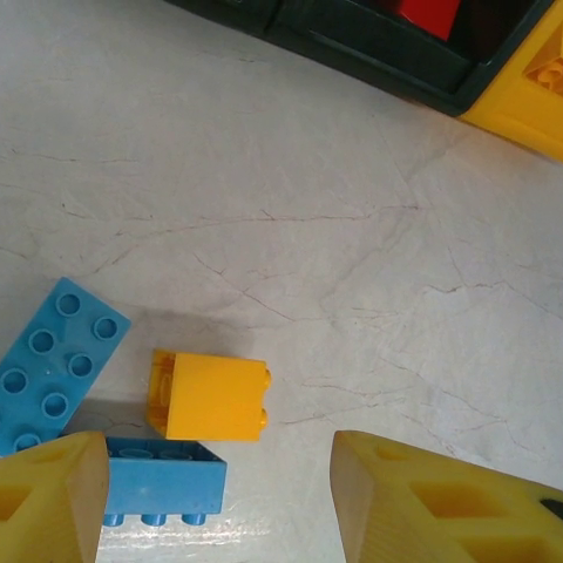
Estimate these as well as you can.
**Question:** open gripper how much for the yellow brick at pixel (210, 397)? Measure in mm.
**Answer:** about 32 millimetres

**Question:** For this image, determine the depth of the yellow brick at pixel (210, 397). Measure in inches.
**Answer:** about 6.8 inches

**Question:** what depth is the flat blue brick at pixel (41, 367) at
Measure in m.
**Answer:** about 0.162 metres

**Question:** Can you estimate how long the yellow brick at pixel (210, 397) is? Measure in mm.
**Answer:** about 49 millimetres

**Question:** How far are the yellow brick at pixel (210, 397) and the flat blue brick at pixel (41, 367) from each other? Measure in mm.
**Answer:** about 62 millimetres

